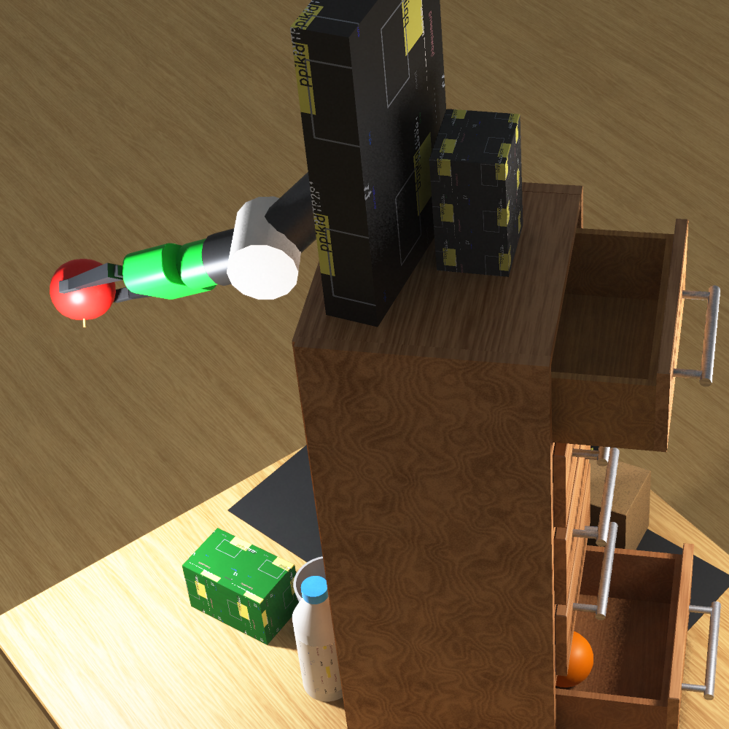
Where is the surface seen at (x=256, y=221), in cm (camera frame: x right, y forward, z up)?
(-12.0, 201.9, 15.8)

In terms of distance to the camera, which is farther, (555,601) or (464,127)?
(555,601)

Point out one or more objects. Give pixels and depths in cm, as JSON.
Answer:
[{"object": "bottle", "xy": [316, 641], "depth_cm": 203.2}]

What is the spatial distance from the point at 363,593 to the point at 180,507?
1.550 m

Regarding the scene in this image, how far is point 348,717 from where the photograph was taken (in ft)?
6.679

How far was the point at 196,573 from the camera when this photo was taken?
2.166m

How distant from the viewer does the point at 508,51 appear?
4407mm

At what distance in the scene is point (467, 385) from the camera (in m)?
1.645

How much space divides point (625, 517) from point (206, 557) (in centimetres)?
49.9

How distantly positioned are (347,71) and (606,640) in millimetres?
897

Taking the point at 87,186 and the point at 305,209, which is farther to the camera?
the point at 87,186

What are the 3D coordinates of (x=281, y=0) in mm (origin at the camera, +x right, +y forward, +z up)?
(-213, 4659, 929)

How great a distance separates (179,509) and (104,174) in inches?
42.60

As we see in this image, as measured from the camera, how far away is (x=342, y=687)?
199.8 cm

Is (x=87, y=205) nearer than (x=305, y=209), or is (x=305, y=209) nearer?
(x=305, y=209)

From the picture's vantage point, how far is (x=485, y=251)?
1.687 metres

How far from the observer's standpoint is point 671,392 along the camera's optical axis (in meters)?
1.688

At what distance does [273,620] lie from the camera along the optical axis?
216.4 cm
